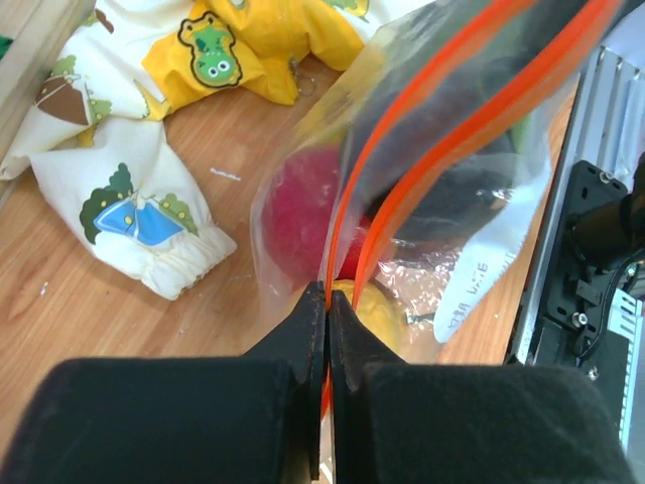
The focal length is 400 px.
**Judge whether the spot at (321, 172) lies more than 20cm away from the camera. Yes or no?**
no

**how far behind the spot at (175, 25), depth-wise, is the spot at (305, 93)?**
7.0cm

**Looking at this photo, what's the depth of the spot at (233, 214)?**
32.6cm

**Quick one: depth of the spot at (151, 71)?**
29.2cm

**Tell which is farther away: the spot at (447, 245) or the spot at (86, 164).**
the spot at (86, 164)

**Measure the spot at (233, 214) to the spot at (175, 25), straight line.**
15.5cm

